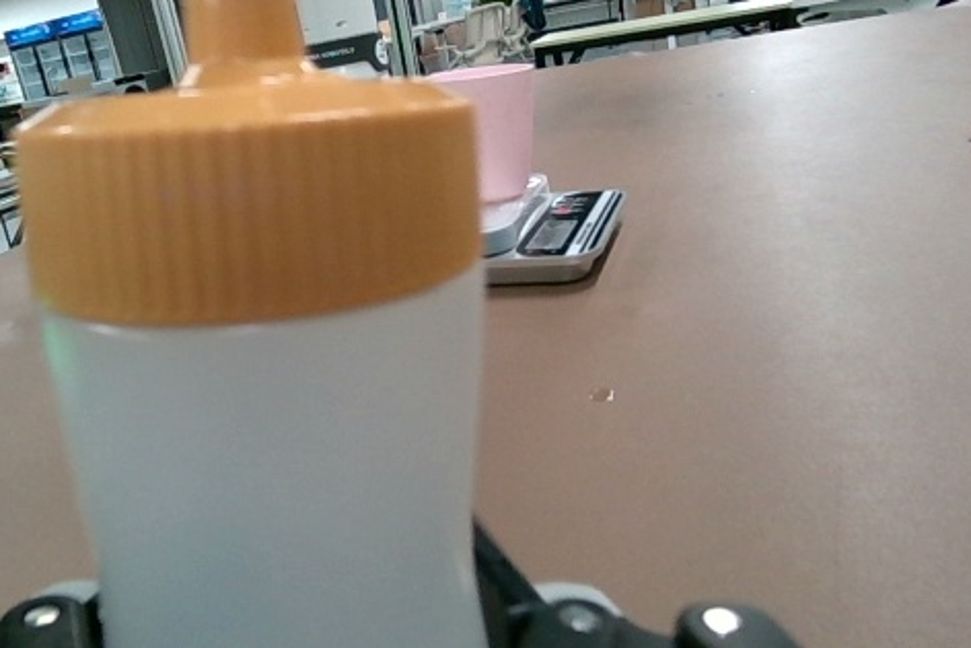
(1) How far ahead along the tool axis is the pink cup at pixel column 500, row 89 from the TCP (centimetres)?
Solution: 35.6 centimetres
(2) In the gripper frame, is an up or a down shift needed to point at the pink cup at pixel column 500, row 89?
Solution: up
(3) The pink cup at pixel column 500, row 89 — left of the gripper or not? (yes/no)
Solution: no
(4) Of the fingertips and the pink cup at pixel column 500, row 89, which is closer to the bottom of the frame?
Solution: the fingertips
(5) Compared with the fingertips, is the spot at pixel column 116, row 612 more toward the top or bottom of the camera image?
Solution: bottom
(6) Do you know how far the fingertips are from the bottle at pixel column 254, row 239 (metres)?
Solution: 0.110 metres
